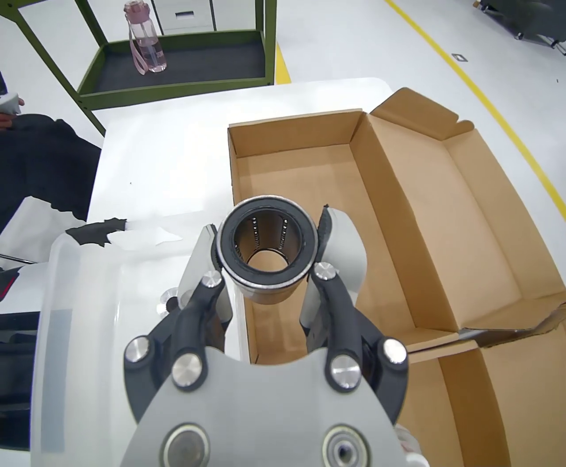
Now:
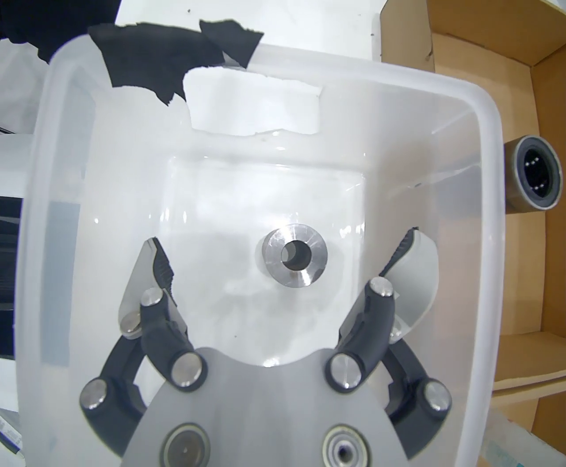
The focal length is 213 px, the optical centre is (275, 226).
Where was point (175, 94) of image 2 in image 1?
[105, 243]
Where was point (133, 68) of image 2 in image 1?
[85, 238]
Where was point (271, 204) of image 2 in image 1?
[179, 280]
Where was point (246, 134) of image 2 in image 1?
[151, 247]
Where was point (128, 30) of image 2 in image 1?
[79, 228]
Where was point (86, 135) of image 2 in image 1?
[69, 268]
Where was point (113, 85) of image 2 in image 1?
[79, 244]
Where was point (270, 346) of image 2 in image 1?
hidden
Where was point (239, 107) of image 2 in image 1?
[135, 240]
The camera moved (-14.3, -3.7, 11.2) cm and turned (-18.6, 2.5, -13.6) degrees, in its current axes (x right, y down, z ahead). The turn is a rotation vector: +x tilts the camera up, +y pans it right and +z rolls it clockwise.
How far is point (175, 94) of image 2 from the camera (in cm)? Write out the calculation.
In image 1: (105, 243)
Lens distortion: small
Corrected for the turn = (105, 243) rotated by (18.6, -2.5, 13.6) degrees = (88, 126)
Disparity in x = 88 - 175 = -87 px
Pixels from centre = 88 - 275 = -187 px
Depth = (focal length * move right - pixels from centre * move ahead) / disparity = (213 * (-14.3) - (-187) * 11.2) / (-87) = (-3045.9 - (-2094.4)) / (-87) = -951.5 / (-87) = 10.9 cm
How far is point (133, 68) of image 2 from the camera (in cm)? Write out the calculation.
In image 1: (85, 238)
Lens distortion: too large to triangulate
Depth by eye ~ 8.6 cm
